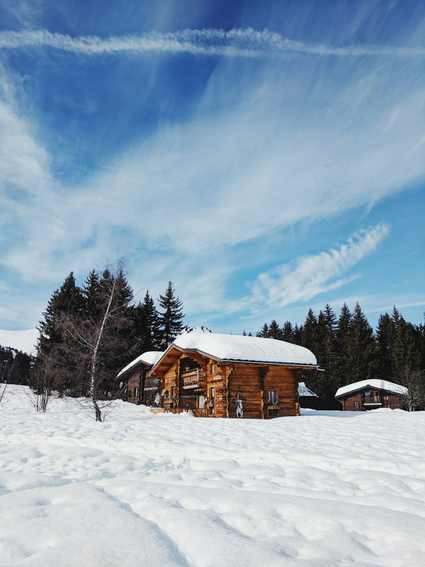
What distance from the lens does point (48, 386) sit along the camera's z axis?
2236 centimetres

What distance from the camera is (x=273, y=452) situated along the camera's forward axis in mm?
7844

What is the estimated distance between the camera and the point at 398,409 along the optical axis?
35969 mm

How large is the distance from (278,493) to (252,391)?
17.4 metres

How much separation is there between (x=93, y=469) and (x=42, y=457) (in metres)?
1.33

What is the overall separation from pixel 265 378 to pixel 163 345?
1342 inches

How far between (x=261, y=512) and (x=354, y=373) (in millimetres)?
53698

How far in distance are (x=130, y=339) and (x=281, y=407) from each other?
3078cm

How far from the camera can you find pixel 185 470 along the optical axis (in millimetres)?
6254

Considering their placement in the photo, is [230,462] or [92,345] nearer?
[230,462]

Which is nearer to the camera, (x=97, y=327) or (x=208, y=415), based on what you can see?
(x=97, y=327)

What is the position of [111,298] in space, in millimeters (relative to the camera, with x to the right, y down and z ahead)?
(-5289, 791, 18891)

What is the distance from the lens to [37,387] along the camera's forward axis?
2686cm

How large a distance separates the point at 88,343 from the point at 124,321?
2.12 metres

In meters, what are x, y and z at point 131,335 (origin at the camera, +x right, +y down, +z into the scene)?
(-11.18, 7.21, 50.03)

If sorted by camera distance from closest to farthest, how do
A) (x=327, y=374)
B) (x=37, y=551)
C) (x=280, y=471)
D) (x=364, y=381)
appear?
1. (x=37, y=551)
2. (x=280, y=471)
3. (x=364, y=381)
4. (x=327, y=374)

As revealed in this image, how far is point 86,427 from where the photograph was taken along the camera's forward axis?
11422 mm

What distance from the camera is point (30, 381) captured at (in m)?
34.3

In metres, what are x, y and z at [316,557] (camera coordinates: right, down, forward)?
(0.88, 2.33, 3.08)

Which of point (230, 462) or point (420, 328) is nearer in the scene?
point (230, 462)

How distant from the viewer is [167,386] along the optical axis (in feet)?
95.1

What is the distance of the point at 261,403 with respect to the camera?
71.6ft

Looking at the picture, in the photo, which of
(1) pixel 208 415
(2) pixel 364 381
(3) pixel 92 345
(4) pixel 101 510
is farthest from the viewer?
(2) pixel 364 381
